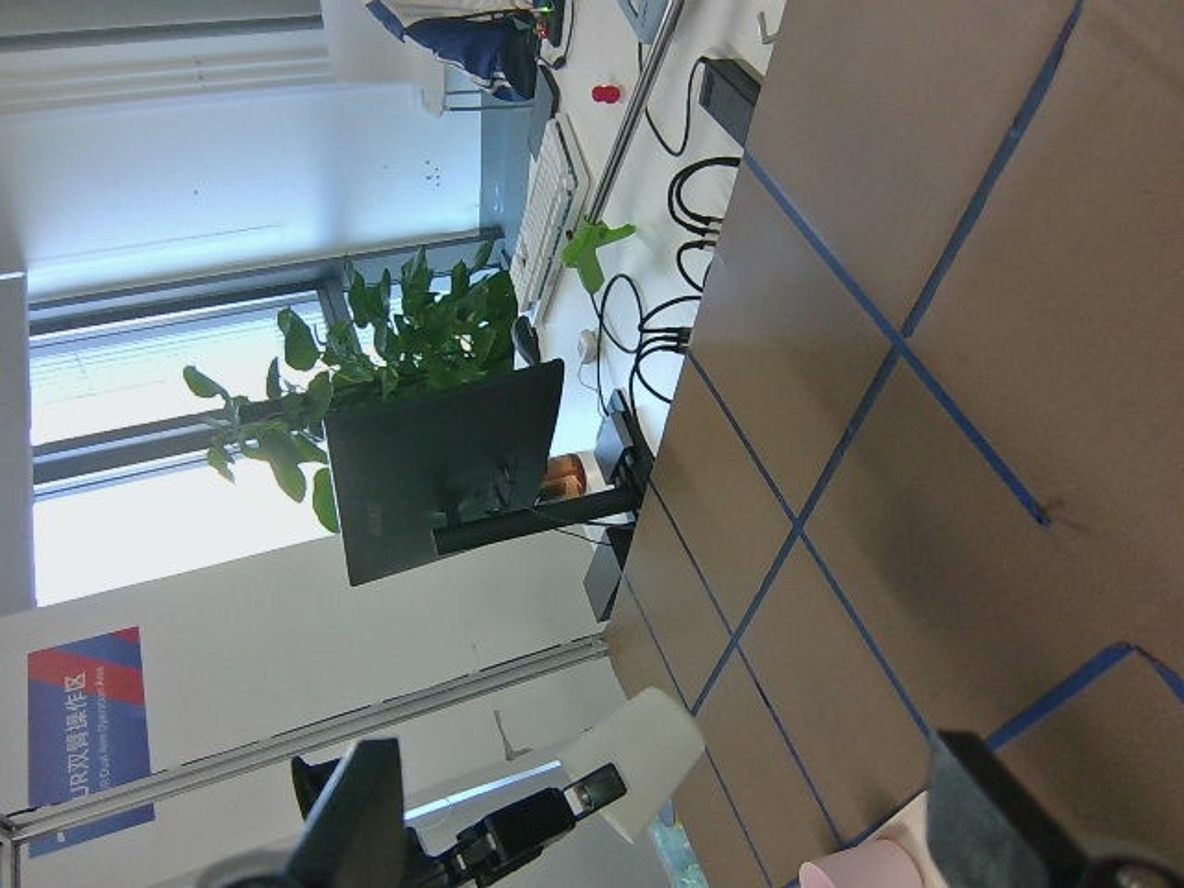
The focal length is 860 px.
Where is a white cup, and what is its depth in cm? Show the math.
Position in the image: (877, 855)
Endpoints: (807, 863), (914, 863)
Apparent size = 914 - 807 = 107 px
Actual size ≈ 9.1 cm
Depth = focal length · actual size / apparent size = 860 · 9.1 / 107 = 73.1 cm
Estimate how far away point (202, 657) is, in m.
2.506
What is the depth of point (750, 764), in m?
1.030
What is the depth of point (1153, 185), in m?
0.421
